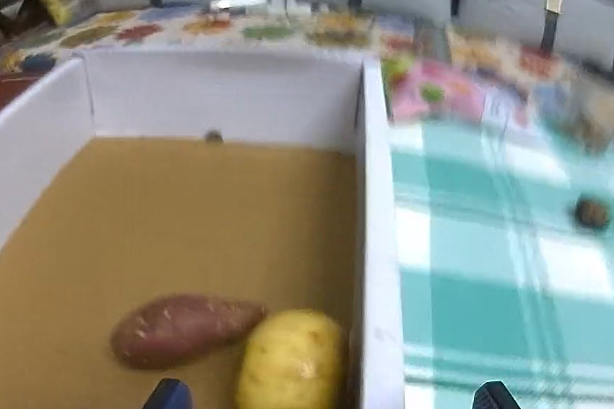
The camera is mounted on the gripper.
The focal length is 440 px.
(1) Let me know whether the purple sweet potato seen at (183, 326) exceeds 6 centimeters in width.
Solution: No
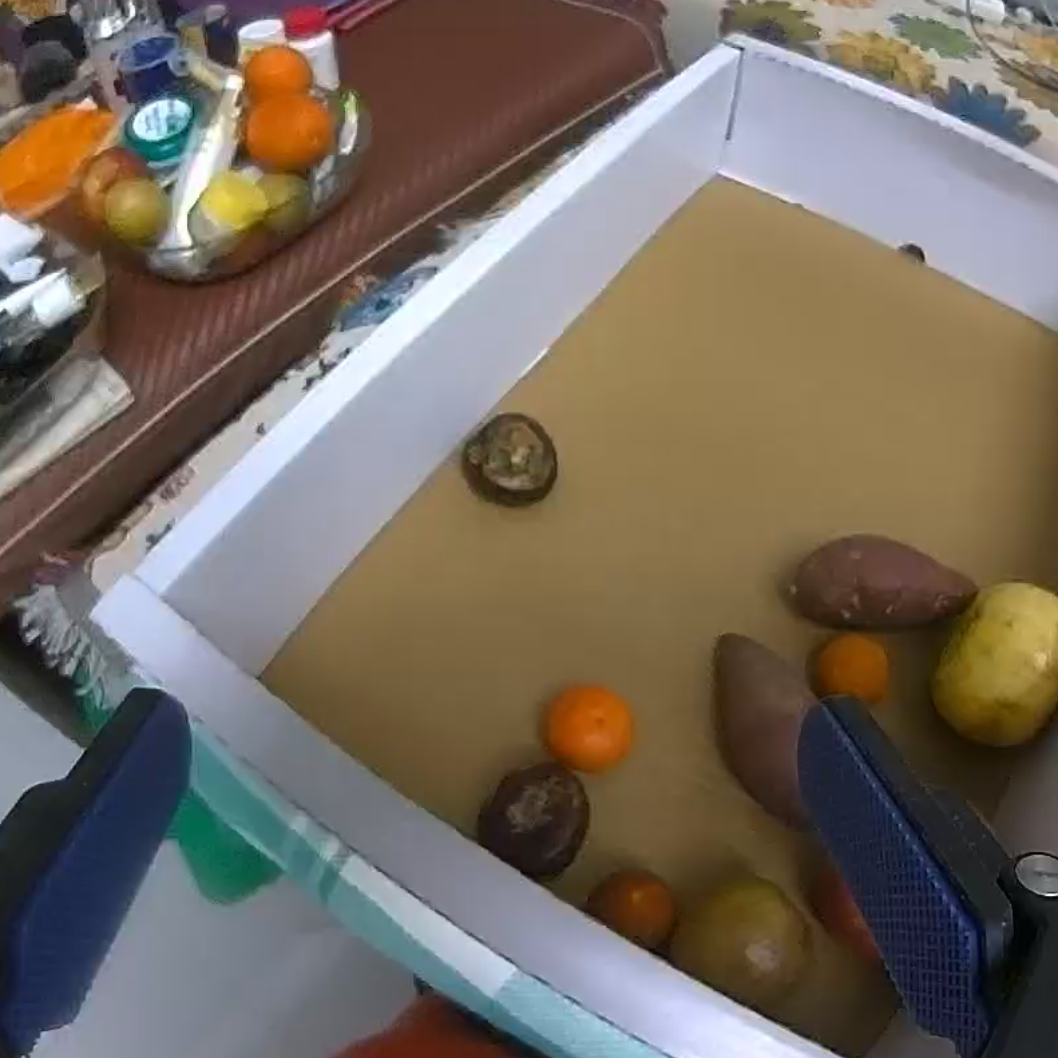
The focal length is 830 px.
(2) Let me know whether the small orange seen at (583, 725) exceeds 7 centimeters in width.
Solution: No
